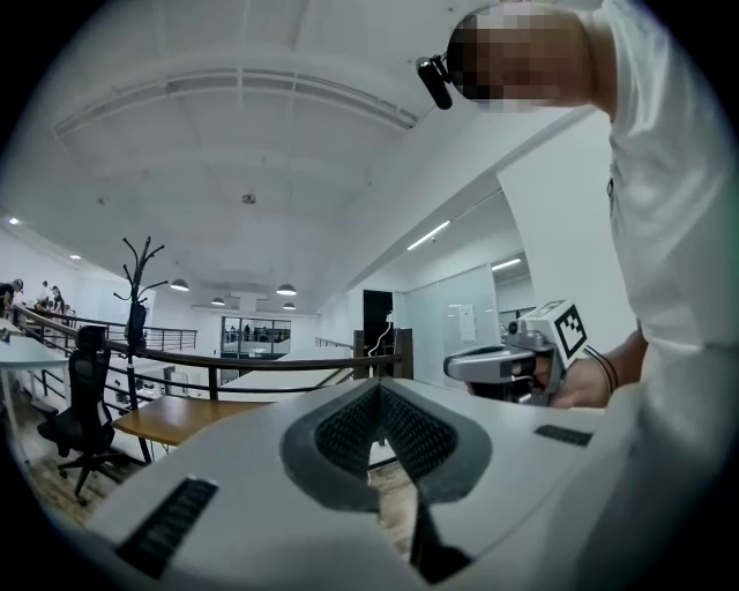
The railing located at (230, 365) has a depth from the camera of 103 cm.
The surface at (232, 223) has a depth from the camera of 318 cm.
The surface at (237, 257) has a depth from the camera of 460 cm.
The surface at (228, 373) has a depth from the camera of 589 cm.
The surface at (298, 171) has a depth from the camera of 232 cm.
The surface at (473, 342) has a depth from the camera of 293 cm.
